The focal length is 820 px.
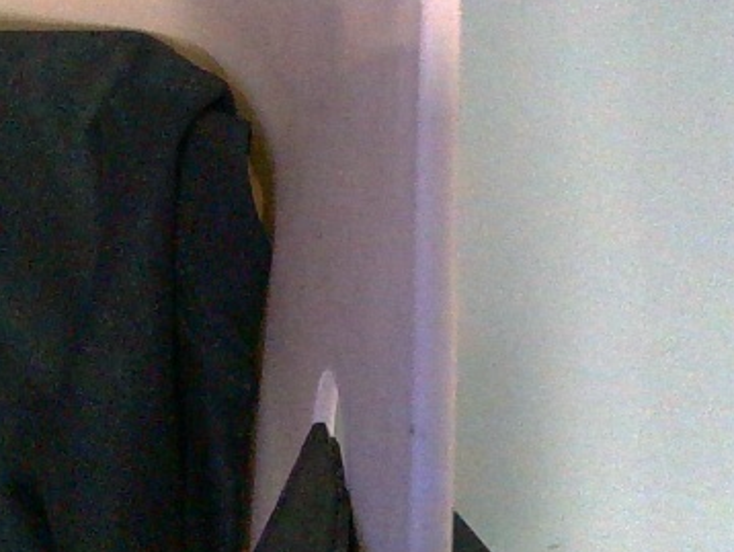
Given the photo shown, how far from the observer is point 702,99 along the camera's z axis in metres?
0.393

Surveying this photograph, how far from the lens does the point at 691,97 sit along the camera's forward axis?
393mm

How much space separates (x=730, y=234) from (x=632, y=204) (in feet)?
0.153

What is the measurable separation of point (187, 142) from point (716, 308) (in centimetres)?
27.2

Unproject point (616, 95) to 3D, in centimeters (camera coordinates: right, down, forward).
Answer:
(11.2, -8.2, 38.6)

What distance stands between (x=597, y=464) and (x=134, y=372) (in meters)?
0.236

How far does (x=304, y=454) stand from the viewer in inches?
3.52

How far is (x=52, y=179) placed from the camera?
19.3 cm

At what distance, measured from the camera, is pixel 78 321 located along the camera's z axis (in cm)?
19.2

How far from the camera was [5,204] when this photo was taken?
0.632ft

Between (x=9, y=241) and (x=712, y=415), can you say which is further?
(x=712, y=415)

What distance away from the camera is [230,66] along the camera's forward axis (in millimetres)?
197

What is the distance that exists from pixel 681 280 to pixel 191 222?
25.7 centimetres

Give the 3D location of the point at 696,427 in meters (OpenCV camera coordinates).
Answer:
(0.139, 0.065, 0.371)

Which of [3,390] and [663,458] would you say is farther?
[663,458]

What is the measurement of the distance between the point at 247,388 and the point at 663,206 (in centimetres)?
25.2

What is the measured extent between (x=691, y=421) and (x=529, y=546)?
0.090 m

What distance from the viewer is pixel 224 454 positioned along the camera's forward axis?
193 mm

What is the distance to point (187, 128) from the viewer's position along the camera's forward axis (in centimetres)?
19.8

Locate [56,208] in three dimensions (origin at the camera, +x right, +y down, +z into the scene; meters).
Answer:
(-0.077, -0.017, 0.193)
